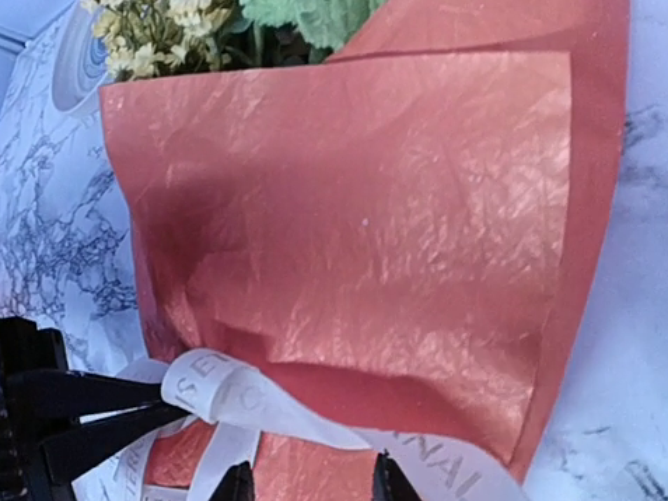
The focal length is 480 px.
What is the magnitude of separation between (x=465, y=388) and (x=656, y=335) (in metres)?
0.061

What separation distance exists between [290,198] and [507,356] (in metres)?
0.088

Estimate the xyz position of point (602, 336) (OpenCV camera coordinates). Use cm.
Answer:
(8.2, 2.6, 13.1)

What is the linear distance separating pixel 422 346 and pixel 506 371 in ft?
0.089

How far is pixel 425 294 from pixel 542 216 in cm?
4.1

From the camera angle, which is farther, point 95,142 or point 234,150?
point 95,142

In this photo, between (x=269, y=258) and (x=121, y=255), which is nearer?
(x=269, y=258)

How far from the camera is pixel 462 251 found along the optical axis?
13.3 centimetres

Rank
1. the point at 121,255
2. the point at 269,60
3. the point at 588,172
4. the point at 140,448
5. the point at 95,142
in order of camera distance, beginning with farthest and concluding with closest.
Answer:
1. the point at 95,142
2. the point at 121,255
3. the point at 140,448
4. the point at 269,60
5. the point at 588,172

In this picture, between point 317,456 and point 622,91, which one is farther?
point 317,456

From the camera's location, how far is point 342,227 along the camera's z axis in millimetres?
155

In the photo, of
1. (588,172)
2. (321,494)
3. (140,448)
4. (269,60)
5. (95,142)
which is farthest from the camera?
(95,142)

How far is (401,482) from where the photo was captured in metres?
0.082

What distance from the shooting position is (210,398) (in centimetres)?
16.5

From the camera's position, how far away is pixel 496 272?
128 mm

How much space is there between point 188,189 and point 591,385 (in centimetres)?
16.4

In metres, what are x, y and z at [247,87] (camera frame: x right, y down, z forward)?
(-0.031, -0.058, 0.165)

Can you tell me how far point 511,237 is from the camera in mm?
125

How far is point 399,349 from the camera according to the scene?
0.484 feet

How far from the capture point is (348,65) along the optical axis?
0.477 feet

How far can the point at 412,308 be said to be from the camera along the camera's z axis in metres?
0.144

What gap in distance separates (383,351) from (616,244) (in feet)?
0.268

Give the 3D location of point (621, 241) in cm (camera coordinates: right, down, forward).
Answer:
(8.9, -0.2, 13.2)
